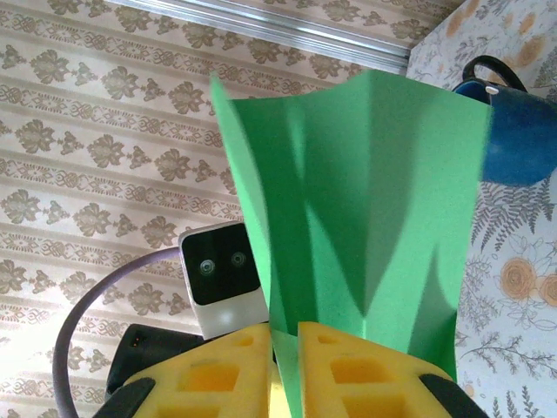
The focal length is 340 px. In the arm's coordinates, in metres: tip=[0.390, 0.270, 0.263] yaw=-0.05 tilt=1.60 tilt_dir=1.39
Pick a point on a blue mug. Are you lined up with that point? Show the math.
Blue mug: at (522, 131)
Spot straight below the gripper: right of the picture
Error right in the picture ≈ 0.087 m (measured parallel to the ground, though from here the point appears left of the landing spot)
Error up in the picture ≈ 0.207 m
Picture right, in the arm's axes = (cos(yaw), sin(yaw)) = (cos(-0.05), sin(-0.05)) = (0.999, -0.050)
Picture up, in the arm's axes = (-sin(yaw), cos(yaw)) = (0.050, 0.999)
Move = error right × picture right + error up × picture up = 0.087 × (0.999, -0.050) + 0.207 × (0.050, 0.999) = (0.097, 0.202) m
Goal = tip + move = (0.390, 0.270) + (0.097, 0.202) = (0.487, 0.472) m
Length of the move = √(0.097² + 0.202²) = 0.224 m
Lined up (within 0.02 m)? 0.224 ≥ 0.02, so no
